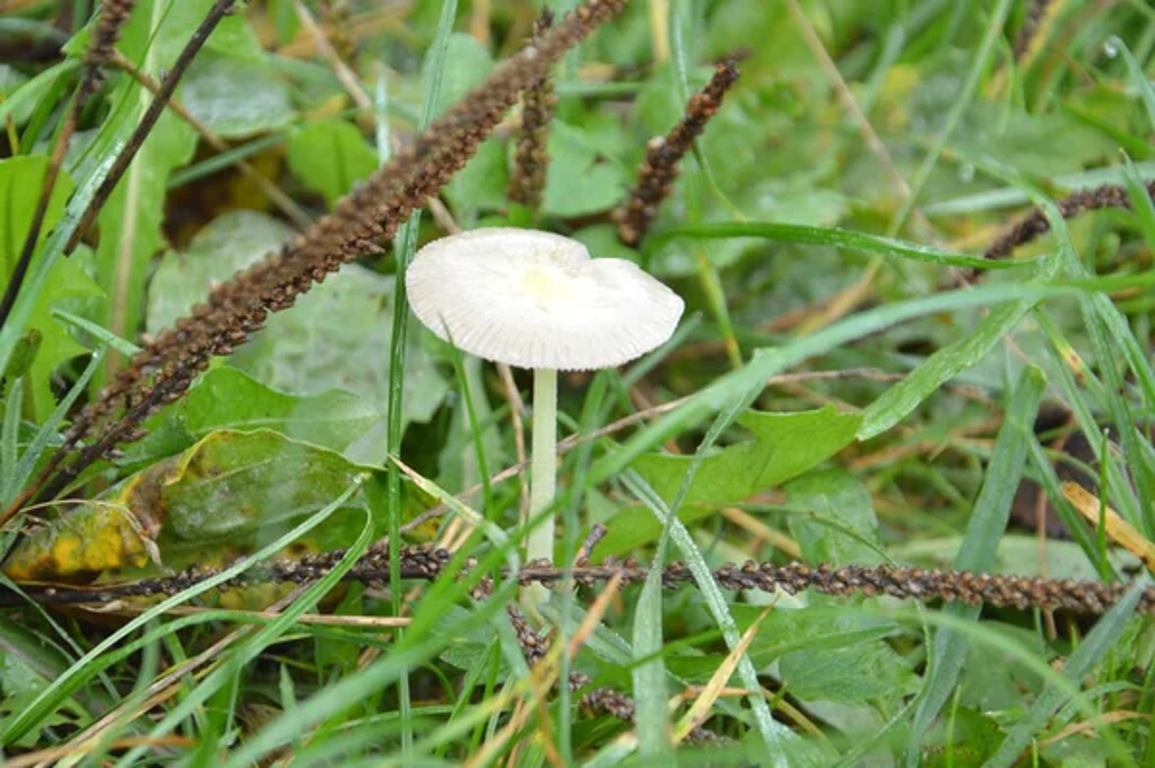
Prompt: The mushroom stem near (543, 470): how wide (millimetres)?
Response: 4 millimetres

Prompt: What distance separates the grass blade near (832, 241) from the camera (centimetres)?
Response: 23 centimetres

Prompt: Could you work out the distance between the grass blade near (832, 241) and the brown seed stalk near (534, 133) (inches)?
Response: 2 inches

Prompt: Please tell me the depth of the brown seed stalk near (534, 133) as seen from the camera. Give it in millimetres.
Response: 258 millimetres

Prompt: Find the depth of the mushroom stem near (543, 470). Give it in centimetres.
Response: 22 centimetres

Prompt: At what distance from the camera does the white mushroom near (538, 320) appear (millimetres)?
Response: 213 millimetres

